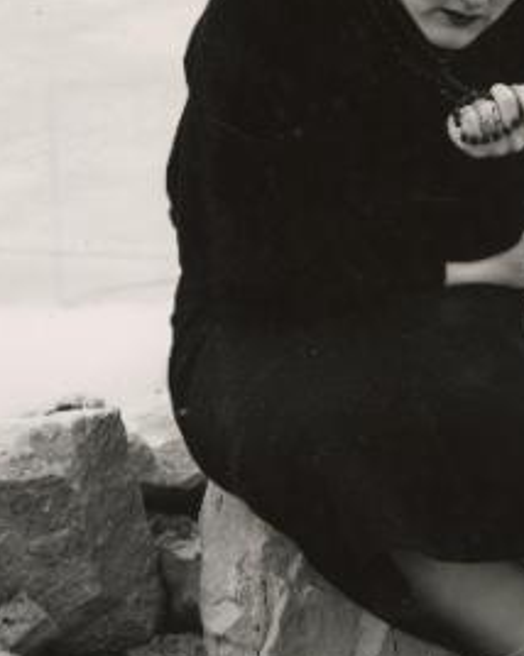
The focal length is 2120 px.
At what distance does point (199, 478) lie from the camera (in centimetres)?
297

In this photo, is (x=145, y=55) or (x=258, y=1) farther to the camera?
(x=145, y=55)

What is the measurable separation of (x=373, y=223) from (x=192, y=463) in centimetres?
66

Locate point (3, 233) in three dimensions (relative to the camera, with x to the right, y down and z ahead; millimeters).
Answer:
(-483, -176, 3957)

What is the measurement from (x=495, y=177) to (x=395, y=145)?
0.13 metres

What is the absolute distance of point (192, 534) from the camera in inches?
115

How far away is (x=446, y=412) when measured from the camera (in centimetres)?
236

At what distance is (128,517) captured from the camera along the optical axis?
2747 mm

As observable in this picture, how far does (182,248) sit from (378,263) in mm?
346

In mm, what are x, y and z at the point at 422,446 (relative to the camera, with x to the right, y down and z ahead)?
(177, 131, 2351)

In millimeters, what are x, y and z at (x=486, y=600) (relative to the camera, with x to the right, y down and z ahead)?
(253, 307, 2412)

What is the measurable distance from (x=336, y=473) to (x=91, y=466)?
43cm

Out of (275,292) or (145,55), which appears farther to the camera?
(145,55)

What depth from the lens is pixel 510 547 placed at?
2.35 meters

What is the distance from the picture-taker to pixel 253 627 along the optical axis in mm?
2526

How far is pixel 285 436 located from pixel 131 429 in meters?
0.93

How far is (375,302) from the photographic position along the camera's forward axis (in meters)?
2.48

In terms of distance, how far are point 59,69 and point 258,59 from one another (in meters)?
2.17

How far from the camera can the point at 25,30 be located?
4.80 m

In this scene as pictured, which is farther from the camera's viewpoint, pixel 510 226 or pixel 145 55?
pixel 145 55

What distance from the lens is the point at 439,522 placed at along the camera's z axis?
235cm
